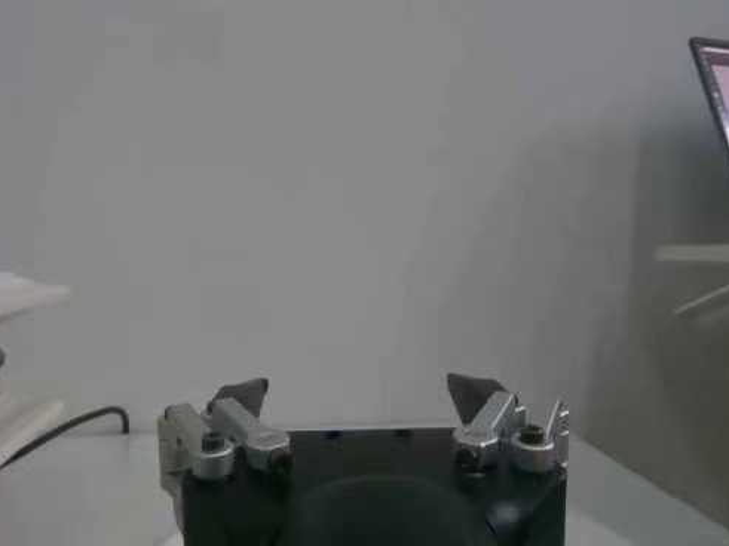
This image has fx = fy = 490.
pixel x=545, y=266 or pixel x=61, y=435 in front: pixel x=61, y=435
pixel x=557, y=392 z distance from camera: 690 millimetres
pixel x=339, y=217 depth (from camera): 604 millimetres
